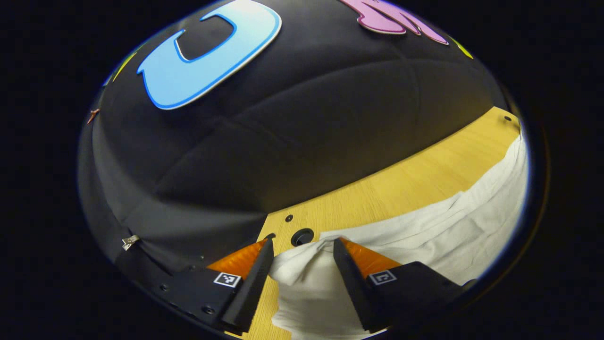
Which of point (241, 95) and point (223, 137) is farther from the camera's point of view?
point (223, 137)

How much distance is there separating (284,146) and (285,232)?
230 mm

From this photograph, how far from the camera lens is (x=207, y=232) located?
1.193 ft

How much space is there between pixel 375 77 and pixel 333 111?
100mm

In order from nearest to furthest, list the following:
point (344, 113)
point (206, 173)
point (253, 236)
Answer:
1. point (344, 113)
2. point (206, 173)
3. point (253, 236)

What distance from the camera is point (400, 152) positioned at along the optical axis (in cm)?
28.2

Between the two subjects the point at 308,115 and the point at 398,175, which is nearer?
the point at 308,115

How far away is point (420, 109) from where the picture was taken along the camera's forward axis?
0.663 ft

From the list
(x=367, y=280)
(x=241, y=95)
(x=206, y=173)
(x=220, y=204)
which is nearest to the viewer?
(x=367, y=280)

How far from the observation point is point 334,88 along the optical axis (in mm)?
187

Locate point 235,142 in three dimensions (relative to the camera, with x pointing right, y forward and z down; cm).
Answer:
(-11.6, 24.2, -6.1)

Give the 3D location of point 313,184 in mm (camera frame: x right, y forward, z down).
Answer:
(26, 338, 28)

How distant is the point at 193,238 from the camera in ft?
1.116

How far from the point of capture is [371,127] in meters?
0.236

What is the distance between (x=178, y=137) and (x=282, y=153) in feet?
0.715

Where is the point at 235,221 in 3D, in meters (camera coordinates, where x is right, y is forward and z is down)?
(-0.200, 0.401, 0.165)

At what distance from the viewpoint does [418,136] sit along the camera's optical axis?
251 mm

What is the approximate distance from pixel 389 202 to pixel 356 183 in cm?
11.5

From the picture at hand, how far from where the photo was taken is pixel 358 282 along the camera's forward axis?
0.067 metres

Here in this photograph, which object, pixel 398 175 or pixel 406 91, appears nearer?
pixel 406 91

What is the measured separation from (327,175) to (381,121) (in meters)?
0.168

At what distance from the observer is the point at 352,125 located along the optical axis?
9.22 inches

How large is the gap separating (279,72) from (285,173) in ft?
0.697
